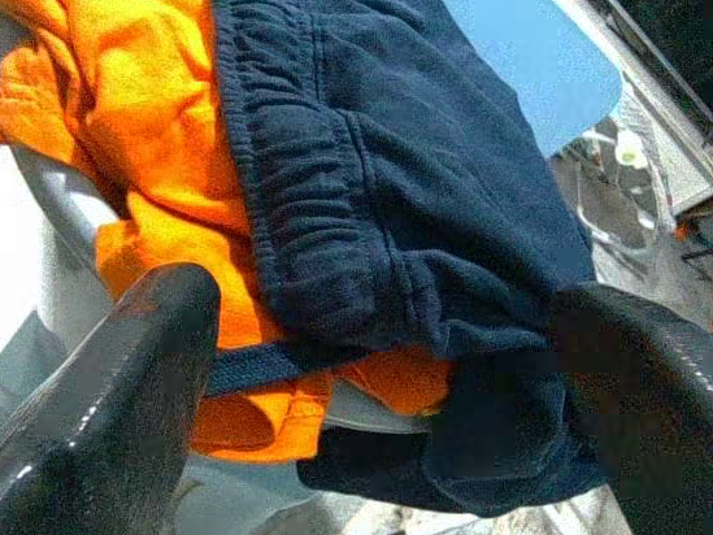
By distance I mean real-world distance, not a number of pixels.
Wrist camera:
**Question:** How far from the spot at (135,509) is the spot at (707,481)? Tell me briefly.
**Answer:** I'd say 7 cm.

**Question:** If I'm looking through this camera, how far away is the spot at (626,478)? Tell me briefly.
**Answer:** Somewhere near 8 cm.

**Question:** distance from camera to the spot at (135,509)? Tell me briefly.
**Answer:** 7 cm or so.

